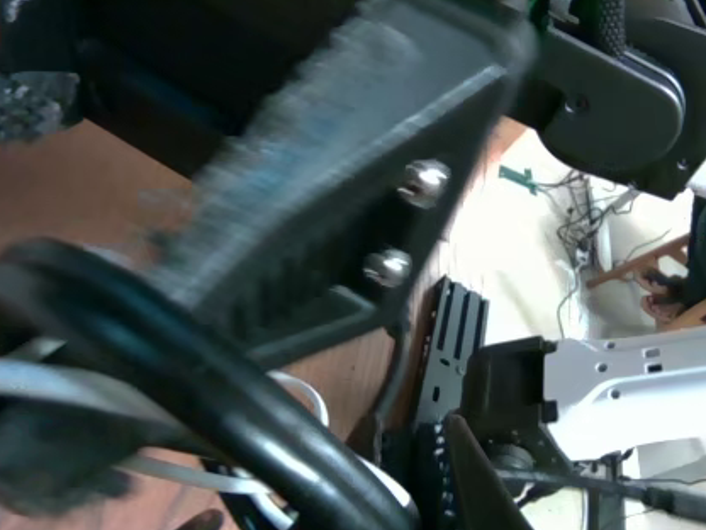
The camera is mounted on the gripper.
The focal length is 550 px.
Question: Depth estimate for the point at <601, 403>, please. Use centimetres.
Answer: 30.4 cm

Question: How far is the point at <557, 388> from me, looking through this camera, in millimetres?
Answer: 322 mm

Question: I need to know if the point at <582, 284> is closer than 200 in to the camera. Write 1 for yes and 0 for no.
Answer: 1

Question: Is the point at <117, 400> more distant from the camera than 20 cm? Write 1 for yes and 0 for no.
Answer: 0

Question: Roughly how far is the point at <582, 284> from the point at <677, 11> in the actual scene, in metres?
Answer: 2.254 m

